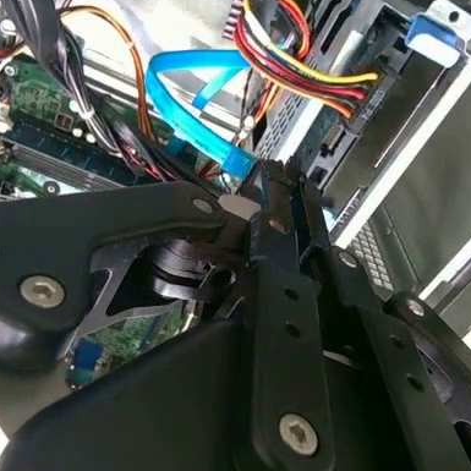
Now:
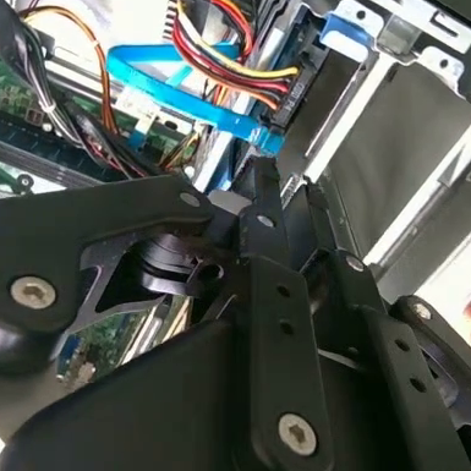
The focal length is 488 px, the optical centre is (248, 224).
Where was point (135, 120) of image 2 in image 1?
[172, 127]
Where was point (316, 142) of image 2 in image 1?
[388, 153]
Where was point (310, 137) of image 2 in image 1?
[381, 147]
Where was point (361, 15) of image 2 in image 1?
[454, 16]
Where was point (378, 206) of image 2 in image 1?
[433, 217]
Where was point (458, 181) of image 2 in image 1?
out of view
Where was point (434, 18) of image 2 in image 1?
out of view
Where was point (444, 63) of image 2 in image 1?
out of view
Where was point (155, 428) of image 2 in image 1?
on the gripper
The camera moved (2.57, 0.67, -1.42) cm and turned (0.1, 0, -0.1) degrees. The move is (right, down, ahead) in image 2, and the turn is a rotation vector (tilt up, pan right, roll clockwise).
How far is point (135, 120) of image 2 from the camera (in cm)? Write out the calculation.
In image 1: (172, 127)
Lens distortion: small
With the camera's turn undone = (172, 127) rotated by (-0.1, 0, 0.1) degrees = (172, 128)
Shift in x = 172 - 135 = 37 px
Pixels from centre = 172 - 248 = -76 px
Depth = (focal length * move right - pixels from centre * move ahead) / shift = (488 * 2.57 - (-76) * (-1.42)) / 37 = (1254.16 - 107.92) / 37 = 1146.24 / 37 = 31.0 cm
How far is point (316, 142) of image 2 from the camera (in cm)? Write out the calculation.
In image 1: (388, 153)
Lens distortion: small
With the camera's turn undone = (388, 153) rotated by (-0.1, 0, 0.1) degrees = (388, 154)
Shift in x = 388 - 316 = 72 px
Pixels from centre = 388 - 248 = 140 px
Depth = (focal length * move right - pixels from centre * move ahead) / shift = (488 * 2.57 - 140 * (-1.42)) / 72 = (1254.16 - (-198.8)) / 72 = 1452.96 / 72 = 20.2 cm
